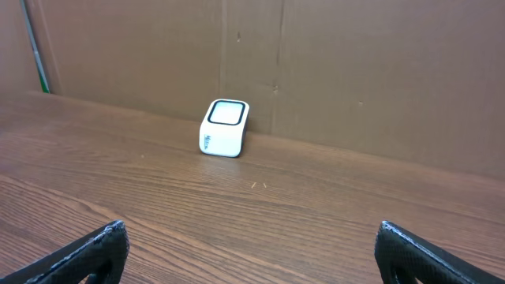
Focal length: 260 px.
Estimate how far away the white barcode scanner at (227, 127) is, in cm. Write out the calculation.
True size ≈ 9.3 cm
Edges: (201, 124), (245, 130)
Size in the image = √((245 - 201)² + (130 - 124)²) = 44 px
Distance = focal length · true size / size in the image = 260 · 9.3 / 44 = 55.0 cm
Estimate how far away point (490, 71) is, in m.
0.466
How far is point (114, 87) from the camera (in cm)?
80.3
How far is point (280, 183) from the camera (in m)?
0.463
